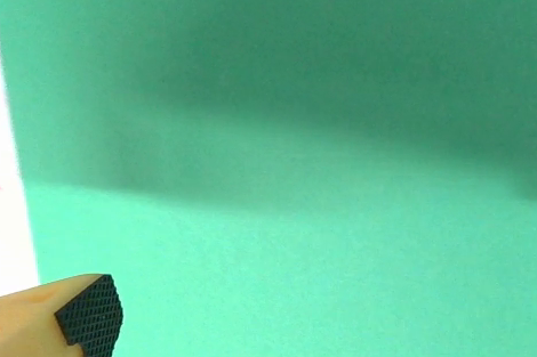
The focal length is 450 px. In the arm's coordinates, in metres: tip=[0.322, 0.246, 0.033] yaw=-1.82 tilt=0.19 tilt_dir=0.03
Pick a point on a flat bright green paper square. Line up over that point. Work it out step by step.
Flat bright green paper square: pixel (343, 18)
Going straight down, the gripper lands at: (337, 232)
Gap right in the image ≈ 0.001 m
Gap up in the image ≈ 0.055 m
Image right, in the arm's axes = (cos(yaw), sin(yaw)) = (cos(-1.82), sin(-1.82)) = (-0.247, -0.969)
Image up, in the arm's axes = (-sin(yaw), cos(yaw)) = (0.969, -0.247)
Move = gap right * image right + gap up * image up = 0.001 * (-0.247, -0.969) + 0.055 * (0.969, -0.247) = (0.053, -0.015) m
Goal = tip + move = (0.322, 0.246) + (0.053, -0.015) = (0.375, 0.231) m
Distance to move = sqrt(0.053^2 + (-0.015)^2) = 0.055 m
Lined up already (within 0.02 m)? 0.055 >= 0.02, so no
